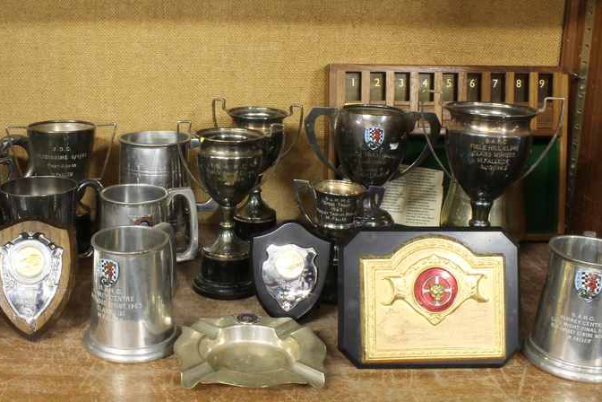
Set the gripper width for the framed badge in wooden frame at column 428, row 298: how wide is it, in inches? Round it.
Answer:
6 inches
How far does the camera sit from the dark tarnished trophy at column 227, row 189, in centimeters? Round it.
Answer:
98 centimeters
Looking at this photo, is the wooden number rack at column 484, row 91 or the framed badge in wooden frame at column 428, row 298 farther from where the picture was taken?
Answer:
The wooden number rack
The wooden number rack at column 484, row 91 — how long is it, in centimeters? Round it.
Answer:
29 centimeters
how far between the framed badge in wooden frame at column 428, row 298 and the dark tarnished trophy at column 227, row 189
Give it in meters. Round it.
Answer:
0.23 meters
